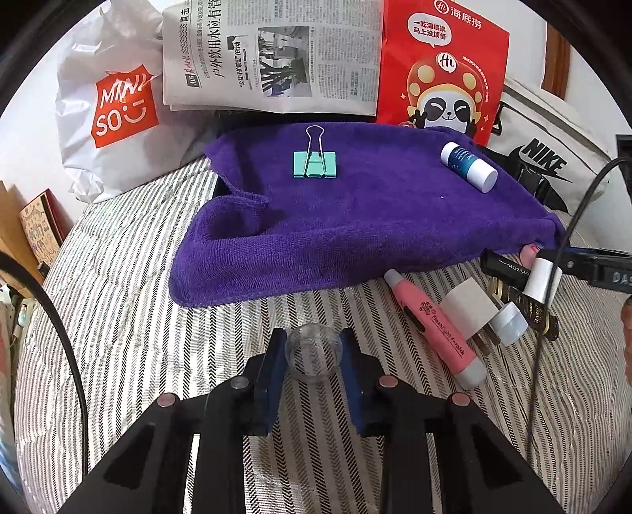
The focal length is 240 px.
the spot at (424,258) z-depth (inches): 5.6
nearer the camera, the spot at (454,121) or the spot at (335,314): spot at (335,314)
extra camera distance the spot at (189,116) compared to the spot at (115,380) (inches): 4.5
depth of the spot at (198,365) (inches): 4.5
